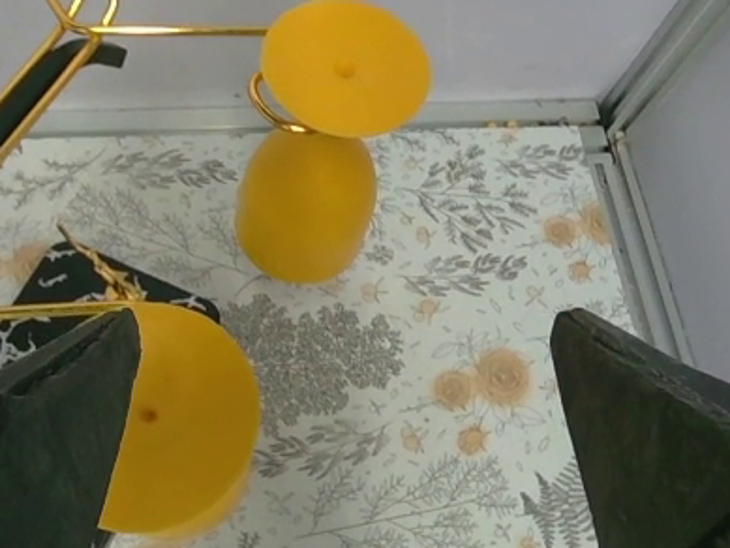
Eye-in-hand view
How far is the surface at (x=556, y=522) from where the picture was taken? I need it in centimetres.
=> 54 centimetres
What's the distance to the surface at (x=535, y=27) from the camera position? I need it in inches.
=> 23 inches
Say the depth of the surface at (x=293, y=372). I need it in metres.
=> 0.55 metres
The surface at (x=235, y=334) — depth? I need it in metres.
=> 0.55 metres
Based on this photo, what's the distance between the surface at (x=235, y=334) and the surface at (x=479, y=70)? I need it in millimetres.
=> 314 millimetres
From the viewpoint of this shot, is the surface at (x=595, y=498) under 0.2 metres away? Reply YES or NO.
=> YES
